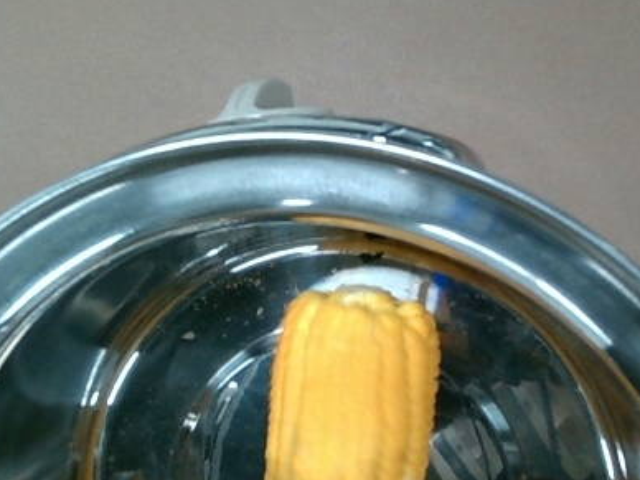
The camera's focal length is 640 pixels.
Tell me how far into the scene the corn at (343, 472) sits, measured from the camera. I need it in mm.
~157 millimeters
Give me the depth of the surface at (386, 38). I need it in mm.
~276 millimeters
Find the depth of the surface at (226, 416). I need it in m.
~0.222 meters
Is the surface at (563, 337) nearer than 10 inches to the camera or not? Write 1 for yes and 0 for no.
1
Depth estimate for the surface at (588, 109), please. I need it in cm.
~25.7 centimeters
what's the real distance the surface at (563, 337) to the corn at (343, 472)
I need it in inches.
~2.5 inches
